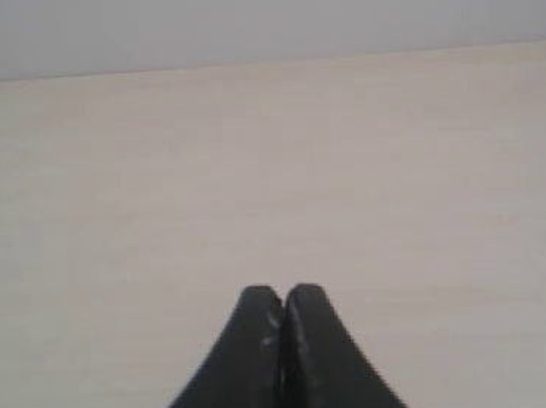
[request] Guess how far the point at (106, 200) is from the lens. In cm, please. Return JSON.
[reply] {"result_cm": 50.1}
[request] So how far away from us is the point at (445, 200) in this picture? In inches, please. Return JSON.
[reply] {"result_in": 19.0}
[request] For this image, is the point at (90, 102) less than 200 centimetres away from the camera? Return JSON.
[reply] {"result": true}
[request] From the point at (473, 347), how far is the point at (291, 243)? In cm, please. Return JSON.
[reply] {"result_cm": 12.7}
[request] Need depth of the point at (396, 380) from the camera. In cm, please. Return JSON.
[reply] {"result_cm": 36.2}
